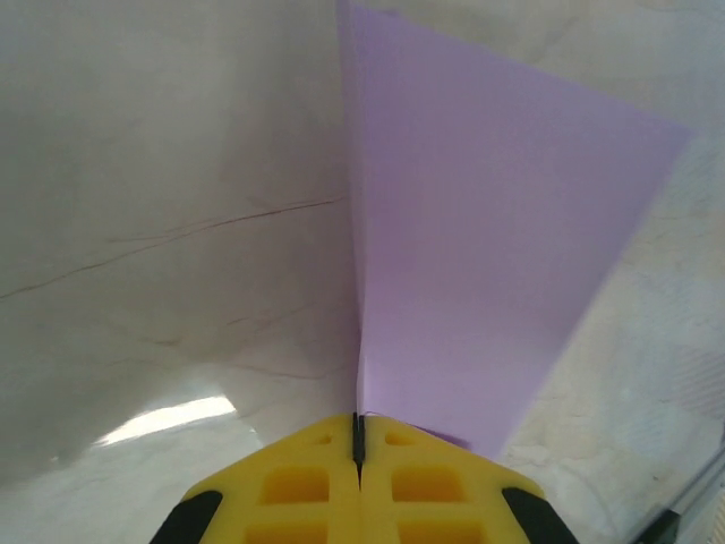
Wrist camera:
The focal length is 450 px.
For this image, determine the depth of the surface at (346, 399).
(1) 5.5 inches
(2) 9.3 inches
1

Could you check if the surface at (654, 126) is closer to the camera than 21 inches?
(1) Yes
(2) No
1

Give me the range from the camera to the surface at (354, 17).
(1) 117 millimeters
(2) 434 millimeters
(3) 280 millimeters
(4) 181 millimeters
1

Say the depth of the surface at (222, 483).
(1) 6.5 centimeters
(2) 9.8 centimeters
1

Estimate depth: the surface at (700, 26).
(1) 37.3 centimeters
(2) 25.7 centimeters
2

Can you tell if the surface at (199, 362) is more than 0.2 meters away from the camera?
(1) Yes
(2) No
2

